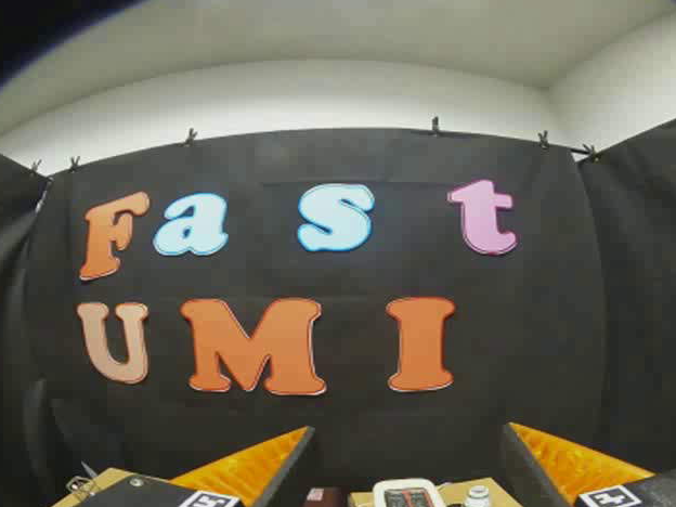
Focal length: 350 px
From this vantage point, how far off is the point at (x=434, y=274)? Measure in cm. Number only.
92.1
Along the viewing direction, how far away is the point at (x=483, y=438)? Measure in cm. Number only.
77.0
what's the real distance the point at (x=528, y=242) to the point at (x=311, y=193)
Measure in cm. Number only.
65.5
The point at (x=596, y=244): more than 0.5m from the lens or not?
Yes.
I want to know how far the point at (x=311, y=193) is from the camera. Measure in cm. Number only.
101.7
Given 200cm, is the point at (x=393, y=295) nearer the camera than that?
Yes.
